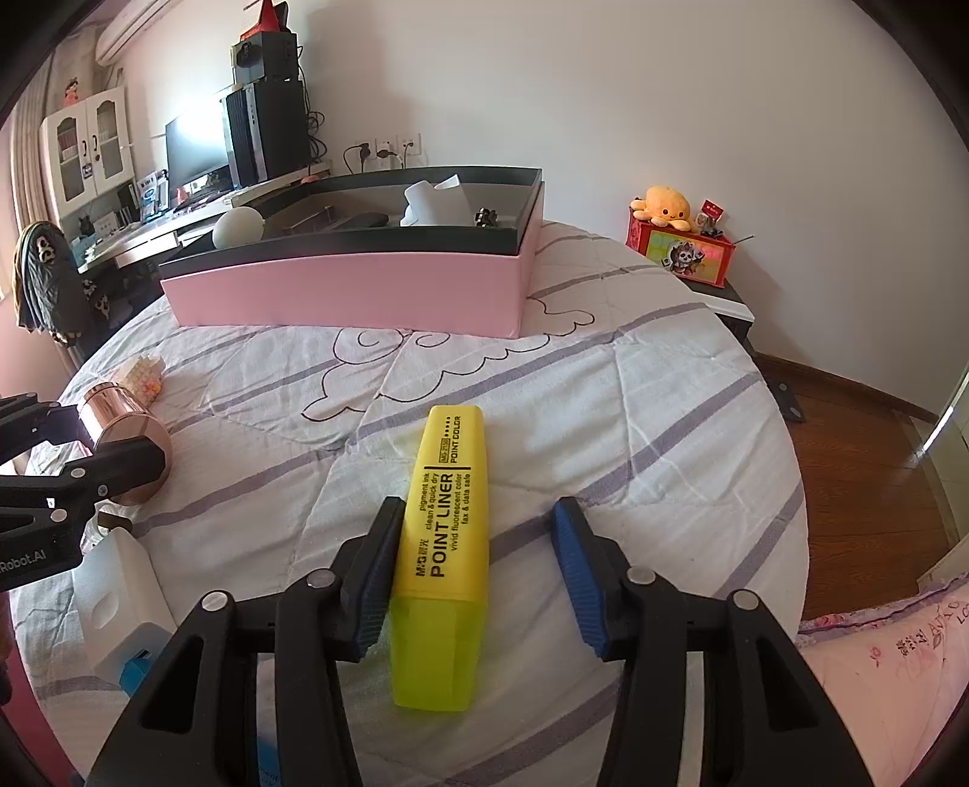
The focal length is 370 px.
What would you say the width of the yellow highlighter is? I need it in m. Roughly is fine. Answer in JSON.
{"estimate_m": 0.02}
dist the yellow highlighter seen at x=439, y=599 to the yellow plush seen at x=664, y=206? I need it in m. Roughly is fine. Answer in JSON.
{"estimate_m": 1.16}
For my depth test, please say which of the pink box and the yellow highlighter is the farther object. Answer in JSON.
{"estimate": "pink box"}
